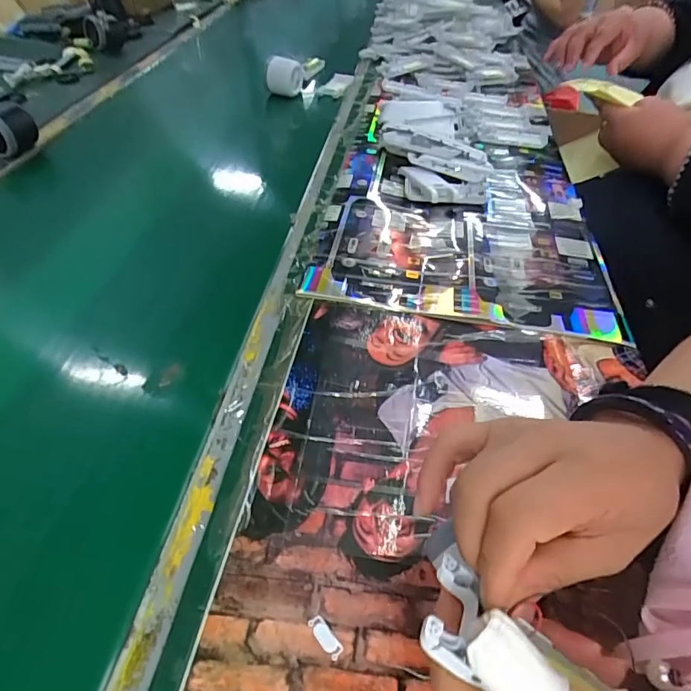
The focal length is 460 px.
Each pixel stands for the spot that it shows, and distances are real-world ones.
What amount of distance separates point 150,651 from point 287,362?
21.5cm

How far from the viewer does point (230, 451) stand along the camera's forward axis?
335 mm

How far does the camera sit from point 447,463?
0.238 meters

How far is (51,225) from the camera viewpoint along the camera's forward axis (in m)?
0.732

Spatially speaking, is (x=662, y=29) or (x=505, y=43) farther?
(x=505, y=43)

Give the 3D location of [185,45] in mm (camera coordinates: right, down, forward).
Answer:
(-378, -705, 1088)

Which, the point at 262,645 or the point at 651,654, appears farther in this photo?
the point at 262,645

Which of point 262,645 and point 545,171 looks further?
point 545,171

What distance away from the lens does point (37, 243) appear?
71.9cm

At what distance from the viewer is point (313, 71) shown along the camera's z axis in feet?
3.187

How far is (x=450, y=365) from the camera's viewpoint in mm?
400

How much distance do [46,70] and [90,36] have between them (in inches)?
5.50

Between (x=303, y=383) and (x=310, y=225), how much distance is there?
0.727 ft

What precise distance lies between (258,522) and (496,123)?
697mm

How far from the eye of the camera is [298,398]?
36.8cm

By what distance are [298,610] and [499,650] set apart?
0.133 m

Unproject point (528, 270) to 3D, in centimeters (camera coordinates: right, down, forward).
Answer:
(19.6, -8.0, 49.7)

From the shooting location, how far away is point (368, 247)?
50.4 centimetres

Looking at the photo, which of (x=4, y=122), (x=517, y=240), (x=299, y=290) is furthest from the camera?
(x=4, y=122)

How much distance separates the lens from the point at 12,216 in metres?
0.678

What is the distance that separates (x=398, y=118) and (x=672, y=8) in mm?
430

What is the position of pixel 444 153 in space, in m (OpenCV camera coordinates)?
(0.129, -0.251, 0.602)

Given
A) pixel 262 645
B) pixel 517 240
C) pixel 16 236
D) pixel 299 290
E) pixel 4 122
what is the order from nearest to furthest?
pixel 262 645 → pixel 299 290 → pixel 517 240 → pixel 4 122 → pixel 16 236
